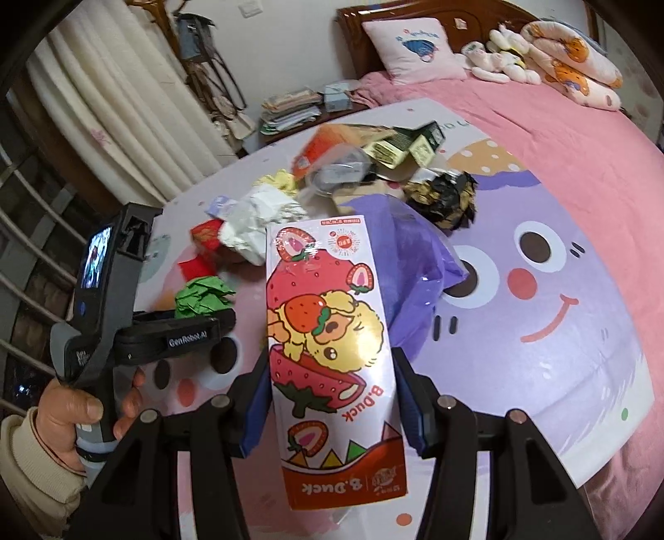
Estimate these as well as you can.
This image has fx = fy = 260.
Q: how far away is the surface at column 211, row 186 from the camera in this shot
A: 45.0 centimeters, roughly.
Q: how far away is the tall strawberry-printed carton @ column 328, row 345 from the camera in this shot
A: 10.5 centimeters, roughly.
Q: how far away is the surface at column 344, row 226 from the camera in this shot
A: 12.7 centimeters, roughly.
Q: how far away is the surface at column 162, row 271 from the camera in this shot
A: 35.8 centimeters, roughly.
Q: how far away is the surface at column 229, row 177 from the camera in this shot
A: 44.0 centimeters, roughly.
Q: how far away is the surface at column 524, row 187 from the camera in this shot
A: 23.4 centimeters, roughly.
